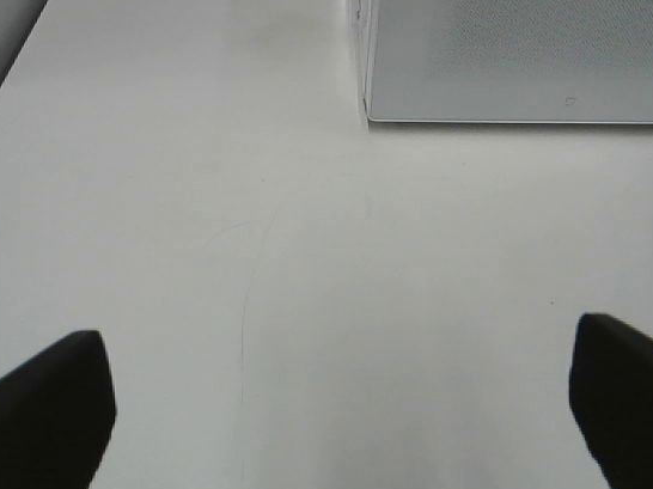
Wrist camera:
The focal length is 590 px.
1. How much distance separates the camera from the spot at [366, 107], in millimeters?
539 mm, roughly.
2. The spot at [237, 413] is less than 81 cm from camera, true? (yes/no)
Yes.
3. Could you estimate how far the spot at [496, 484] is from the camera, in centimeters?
Close to 34.5 cm.
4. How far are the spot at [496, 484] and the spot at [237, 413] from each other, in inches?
6.3 in
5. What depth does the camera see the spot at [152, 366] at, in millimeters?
392 mm or so.
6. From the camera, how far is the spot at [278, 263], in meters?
I'd say 0.445 m.
